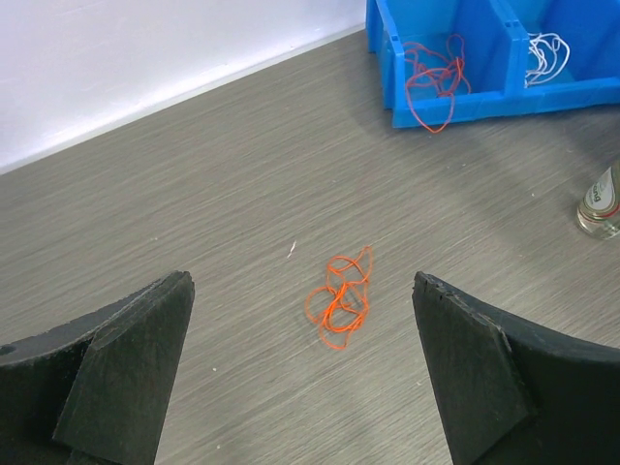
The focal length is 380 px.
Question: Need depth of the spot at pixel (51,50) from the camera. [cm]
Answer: ~50.0 cm.

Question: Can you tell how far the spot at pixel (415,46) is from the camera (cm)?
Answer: ~62.0 cm.

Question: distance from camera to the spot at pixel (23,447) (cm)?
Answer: ~6.4 cm.

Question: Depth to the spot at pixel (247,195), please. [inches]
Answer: ~19.8 in.

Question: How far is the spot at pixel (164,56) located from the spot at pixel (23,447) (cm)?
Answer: ~62.3 cm.

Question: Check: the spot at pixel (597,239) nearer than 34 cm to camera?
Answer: No.

